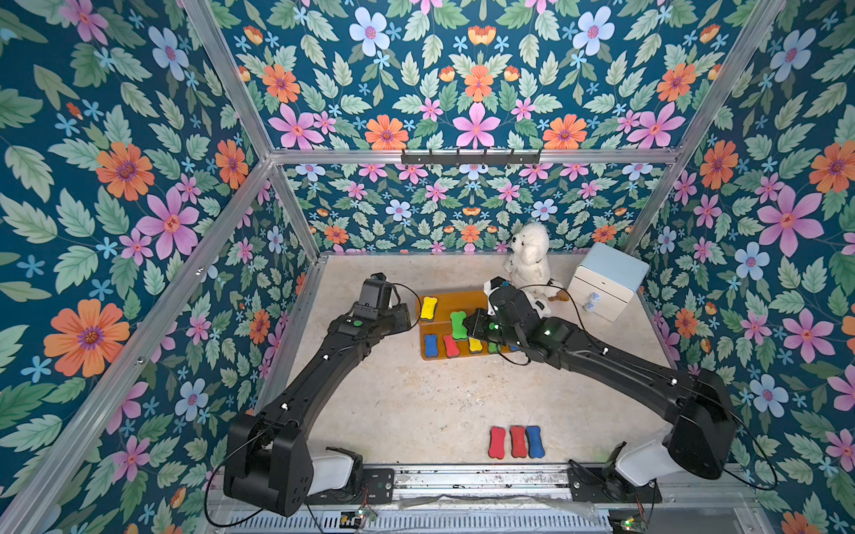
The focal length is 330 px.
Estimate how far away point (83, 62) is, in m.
0.509
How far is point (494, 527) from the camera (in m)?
0.704
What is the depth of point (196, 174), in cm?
72.0
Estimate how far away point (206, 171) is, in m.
0.748
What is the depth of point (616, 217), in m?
1.150
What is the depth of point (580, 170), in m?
1.011
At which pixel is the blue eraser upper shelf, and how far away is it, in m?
(536, 448), 0.788 m
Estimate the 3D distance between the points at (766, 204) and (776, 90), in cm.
23.8
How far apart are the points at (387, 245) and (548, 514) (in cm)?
95.5
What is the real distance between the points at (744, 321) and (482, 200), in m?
0.769
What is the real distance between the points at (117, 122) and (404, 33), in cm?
57.3
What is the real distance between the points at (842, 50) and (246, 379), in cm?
145.8
